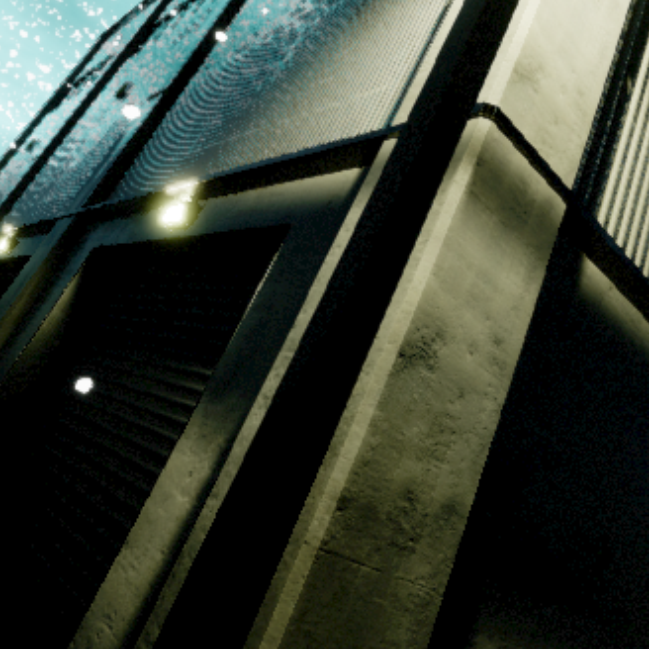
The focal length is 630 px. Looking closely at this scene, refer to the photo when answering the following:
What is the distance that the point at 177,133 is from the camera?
31.0ft

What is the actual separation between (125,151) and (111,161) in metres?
0.29

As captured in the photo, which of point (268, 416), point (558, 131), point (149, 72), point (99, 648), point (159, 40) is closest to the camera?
point (268, 416)

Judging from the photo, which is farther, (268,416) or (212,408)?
(212,408)

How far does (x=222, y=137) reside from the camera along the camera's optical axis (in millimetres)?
7792

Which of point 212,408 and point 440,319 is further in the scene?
point 212,408

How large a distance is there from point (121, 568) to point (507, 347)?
2.75m

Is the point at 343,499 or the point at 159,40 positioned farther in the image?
the point at 159,40

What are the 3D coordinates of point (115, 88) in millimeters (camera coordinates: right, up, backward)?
(-5197, 6020, -16362)

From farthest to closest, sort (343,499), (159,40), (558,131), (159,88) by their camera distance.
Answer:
(159,40) > (159,88) > (558,131) > (343,499)

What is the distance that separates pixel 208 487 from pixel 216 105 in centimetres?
610

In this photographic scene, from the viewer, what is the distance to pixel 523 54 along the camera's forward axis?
3.71 m

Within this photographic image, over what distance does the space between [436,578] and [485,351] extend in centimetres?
119

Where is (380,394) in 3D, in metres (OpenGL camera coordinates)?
(0.29, -0.33, -3.18)

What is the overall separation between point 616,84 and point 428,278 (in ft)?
9.67

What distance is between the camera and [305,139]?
5907 millimetres

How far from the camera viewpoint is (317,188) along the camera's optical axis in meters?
5.19

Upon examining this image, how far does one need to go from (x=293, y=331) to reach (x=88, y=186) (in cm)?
793

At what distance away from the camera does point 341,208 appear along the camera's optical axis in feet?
15.5

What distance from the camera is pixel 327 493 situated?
3080 millimetres

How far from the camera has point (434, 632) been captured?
149 inches

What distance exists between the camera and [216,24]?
11.0 m

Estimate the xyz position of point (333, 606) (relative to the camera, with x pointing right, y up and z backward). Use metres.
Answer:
(0.07, -1.22, -3.09)
